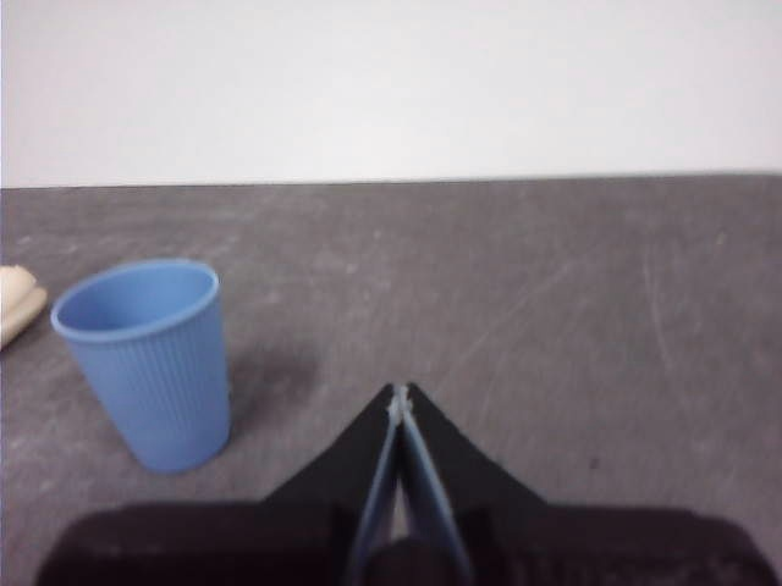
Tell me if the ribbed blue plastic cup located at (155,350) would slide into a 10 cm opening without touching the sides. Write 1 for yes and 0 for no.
1
